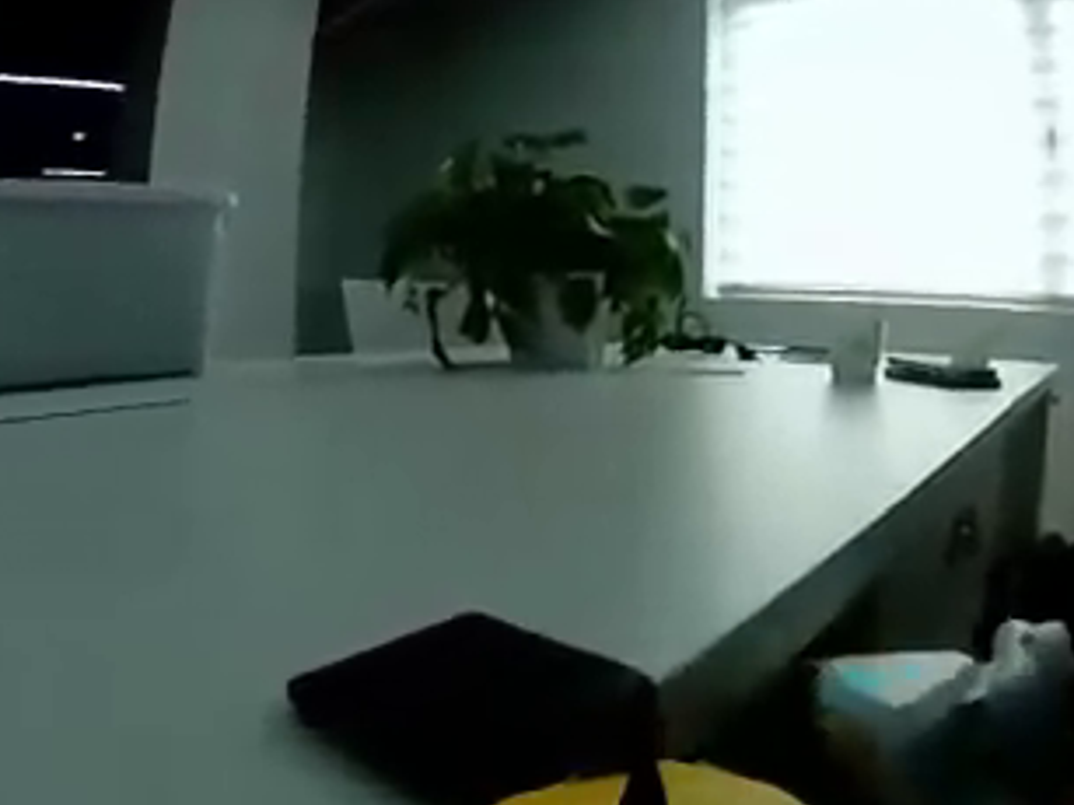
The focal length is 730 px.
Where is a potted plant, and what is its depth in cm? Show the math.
Location: (561, 260)
Edge pixels: (386, 248), (680, 248)
Size in the image = 680 - 386 = 294 px
Physical size ≈ 40.6 cm
Distance from the camera = focal length * physical size / size in the image = 730 * 40.6 / 294 = 100.8 cm
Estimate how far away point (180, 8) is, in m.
2.553
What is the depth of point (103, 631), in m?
0.143
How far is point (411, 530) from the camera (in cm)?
25.4
